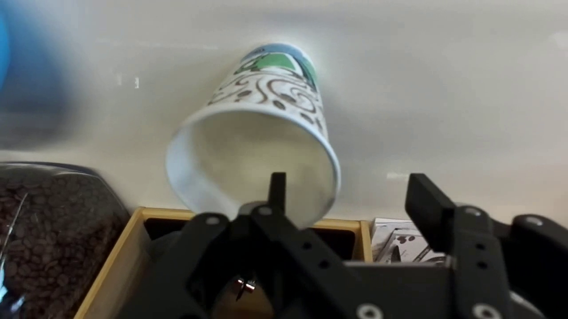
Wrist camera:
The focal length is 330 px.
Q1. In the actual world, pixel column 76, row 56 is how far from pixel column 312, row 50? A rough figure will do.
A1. Estimated: 0.18 metres.

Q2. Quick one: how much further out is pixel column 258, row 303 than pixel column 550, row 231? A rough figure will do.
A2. By about 0.28 metres.

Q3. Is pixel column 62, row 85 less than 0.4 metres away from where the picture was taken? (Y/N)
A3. Y

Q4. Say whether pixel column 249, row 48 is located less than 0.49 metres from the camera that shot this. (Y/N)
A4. Y

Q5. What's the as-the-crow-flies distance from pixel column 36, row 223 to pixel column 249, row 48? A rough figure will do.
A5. It's about 0.22 metres.

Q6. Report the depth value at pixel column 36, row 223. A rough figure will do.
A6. Depth: 0.26 metres.

